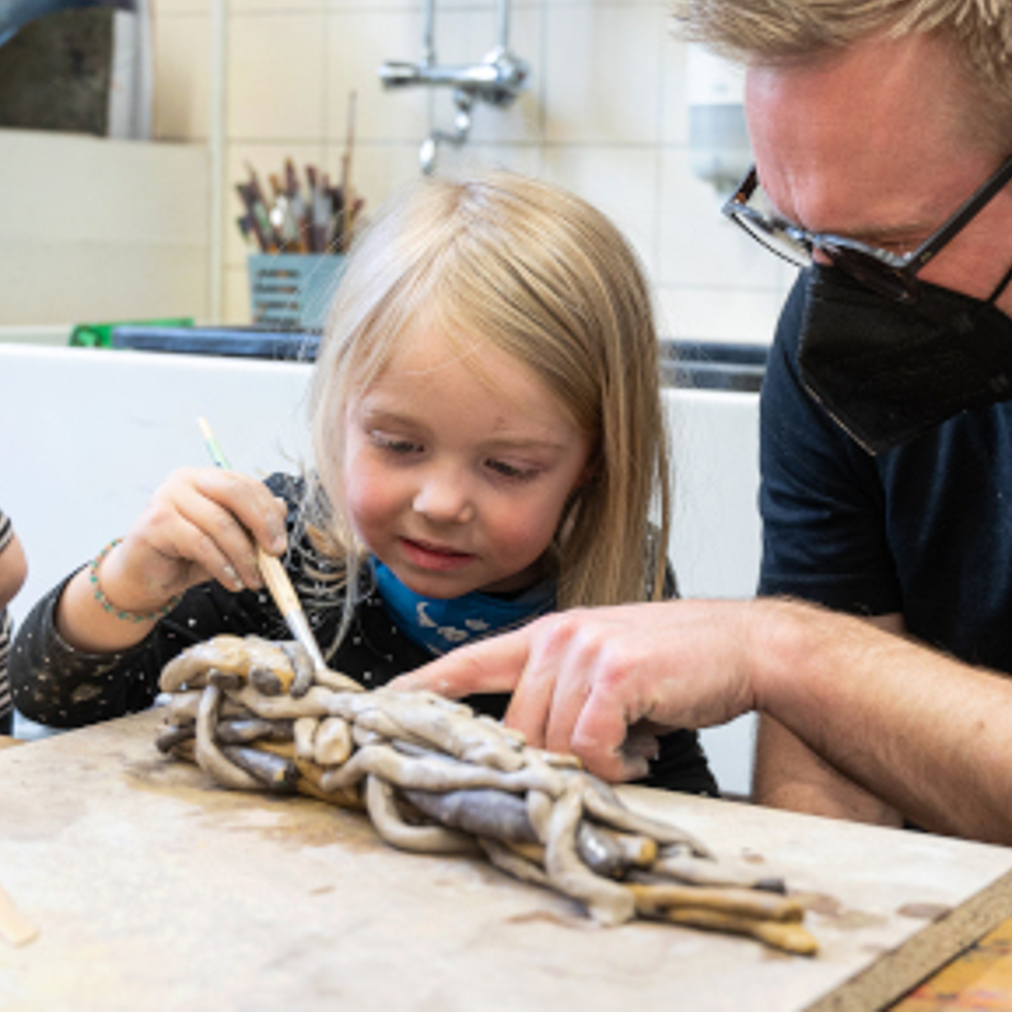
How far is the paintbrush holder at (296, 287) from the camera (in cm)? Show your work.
Opposite edges: (247, 269), (343, 269)
Real size ≈ 16.8 cm
Apparent size = 343 − 247 = 96 px
Focal length ≈ 1610 px
Depth = focal length × real size / apparent size = 1610 × 16.8 / 96 = 281.8 cm
